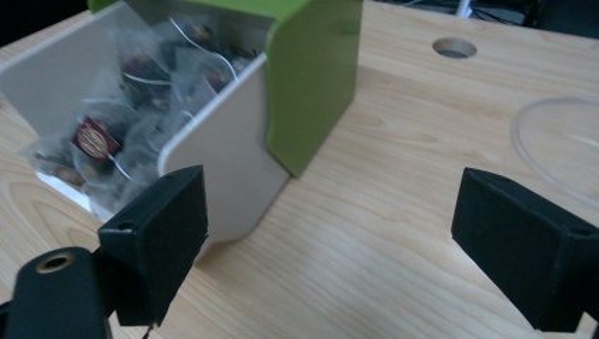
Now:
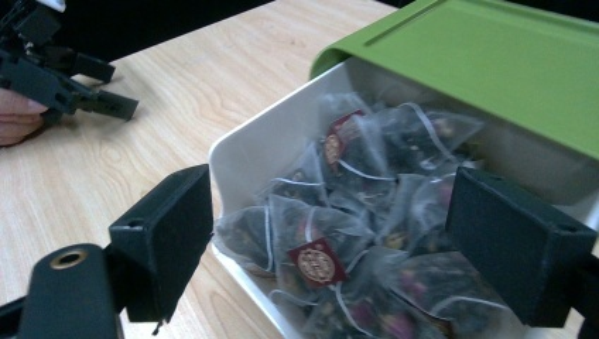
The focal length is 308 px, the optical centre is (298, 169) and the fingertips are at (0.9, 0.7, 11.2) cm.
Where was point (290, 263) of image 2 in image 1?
[78, 151]
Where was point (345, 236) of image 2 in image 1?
[120, 120]
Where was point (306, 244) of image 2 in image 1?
[79, 126]
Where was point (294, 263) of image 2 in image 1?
[79, 148]
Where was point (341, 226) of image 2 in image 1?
[116, 114]
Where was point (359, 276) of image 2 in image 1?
[130, 144]
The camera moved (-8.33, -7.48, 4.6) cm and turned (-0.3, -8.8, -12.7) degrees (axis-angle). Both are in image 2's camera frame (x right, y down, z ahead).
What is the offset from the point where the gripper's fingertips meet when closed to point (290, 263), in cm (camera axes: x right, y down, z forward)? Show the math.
Match in image 1: (78, 151)
Lens distortion: small
With the camera's turn undone = (78, 151) rotated by (0.3, 8.8, 12.7) degrees = (151, 112)
Parallax in y = 112 - 263 = -151 px
Pixels from centre = 112 - 169 = -57 px
Depth = (focal length * move down - pixels from centre * move ahead) / parallax = (308 * (-7.48) - (-57) * 4.6) / (-151) = (-2303.84 - (-262.2)) / (-151) = -2041.64 / (-151) = 13.5 cm
Right of the camera = (x - centre x) * depth / focal length = (290 - 298) * 13.5 / 308 = -0.4 cm
Down from the camera = (y - centre y) * depth / focal length = (263 - 169) * 13.5 / 308 = 4.1 cm
Offset = (right, down, depth) - fingertips = (-0.4, 4.1, 13.5) - (0.9, 0.7, 11.2) = (-1.3, 3.4, 2.3) cm
Is that point where the fingertips would close? no
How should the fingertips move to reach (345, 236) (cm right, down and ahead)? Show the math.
Match in image 1: (120, 120)
Lens distortion: small
With the camera's turn undone = (120, 120) rotated by (0.3, 8.8, 12.7) degrees = (192, 91)
Parallax in x = 192 - 345 = -153 px
Pixels from centre = 192 - 298 = -106 px
Depth = (focal length * move right - pixels from centre * move ahead) / parallax = (308 * (-8.33) - (-106) * 4.6) / (-153) = (-2565.64 - (-487.6)) / (-153) = -2078.04 / (-153) = 13.6 cm
Right of the camera = (x - centre x) * depth / focal length = (345 - 298) * 13.6 / 308 = 2.1 cm
Down from the camera = (y - centre y) * depth / focal length = (236 - 169) * 13.6 / 308 = 3.0 cm
Offset = (right, down, depth) - fingertips = (2.1, 3.0, 13.6) - (0.9, 0.7, 11.2) = (1.2, 2.3, 2.4) cm
Is that point where the fingertips would close? no
